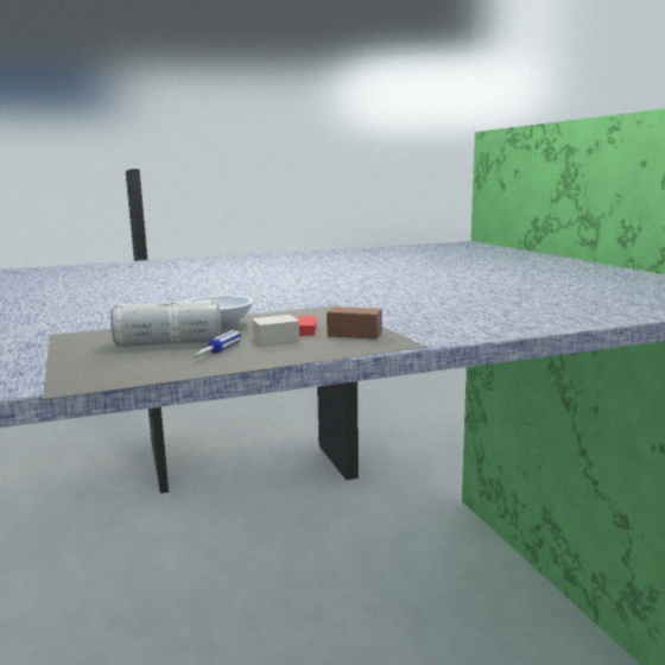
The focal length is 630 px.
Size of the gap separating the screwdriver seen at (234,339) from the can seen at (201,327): 0.4 in
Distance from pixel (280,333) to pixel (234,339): 2.4 in
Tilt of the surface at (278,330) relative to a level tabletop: 90 degrees
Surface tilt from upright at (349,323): 0 degrees
